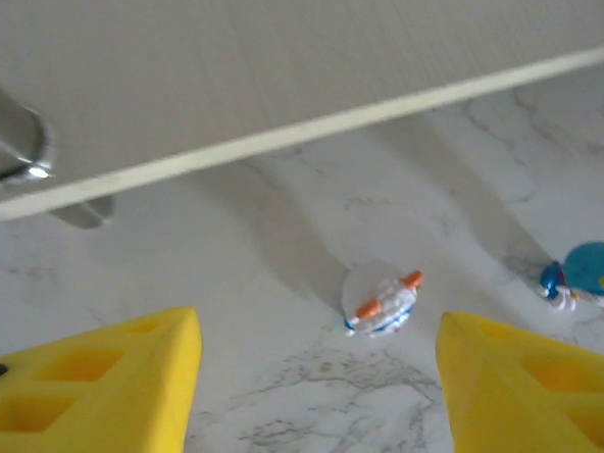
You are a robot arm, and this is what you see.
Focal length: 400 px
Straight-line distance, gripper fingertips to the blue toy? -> 0.141 metres
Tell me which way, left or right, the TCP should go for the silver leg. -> left
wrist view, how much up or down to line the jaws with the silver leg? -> up: 0.028 metres
